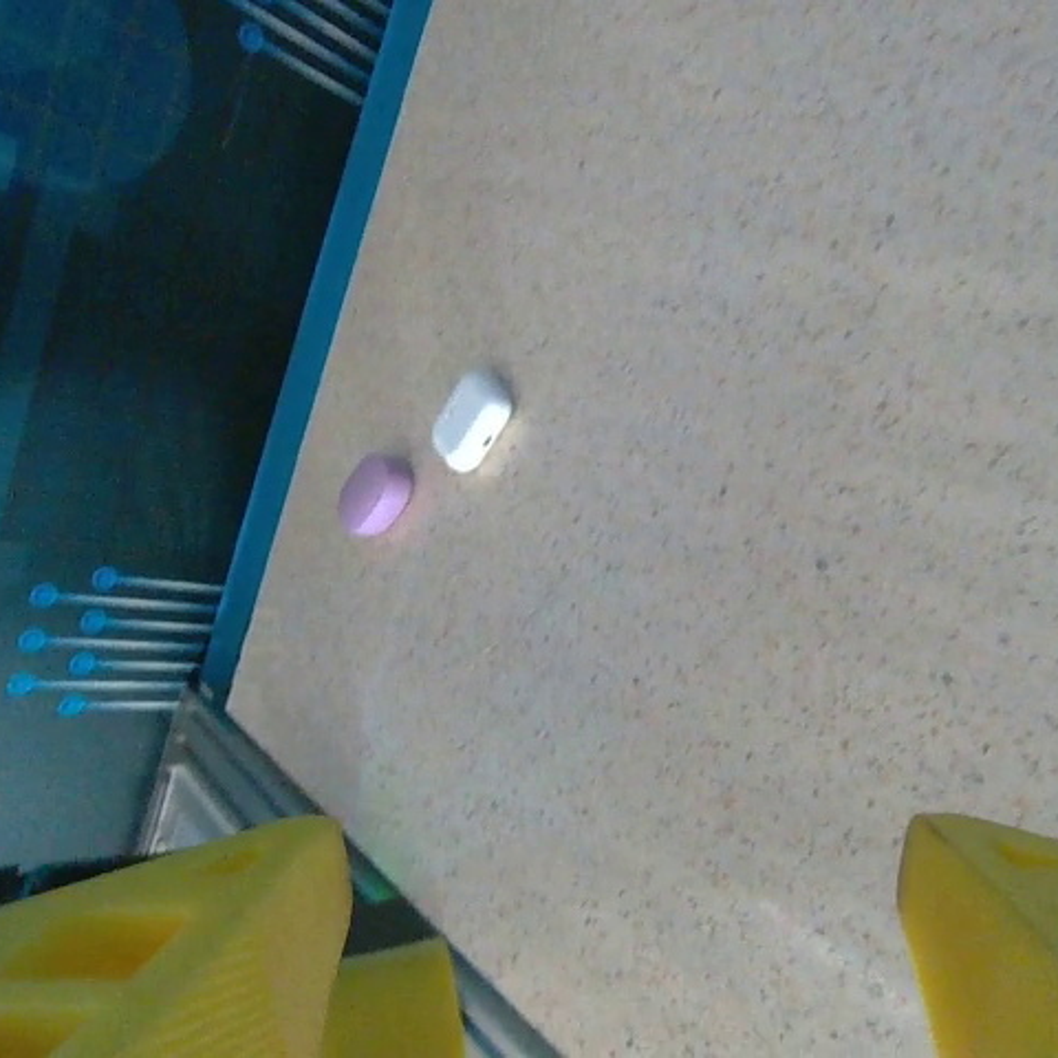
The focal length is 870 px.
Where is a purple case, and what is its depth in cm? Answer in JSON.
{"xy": [378, 494], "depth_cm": 56.3}
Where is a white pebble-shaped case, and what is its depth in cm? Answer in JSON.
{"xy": [474, 419], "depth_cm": 51.5}
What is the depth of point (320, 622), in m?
0.63
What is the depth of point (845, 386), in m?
0.39
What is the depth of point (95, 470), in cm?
65.4
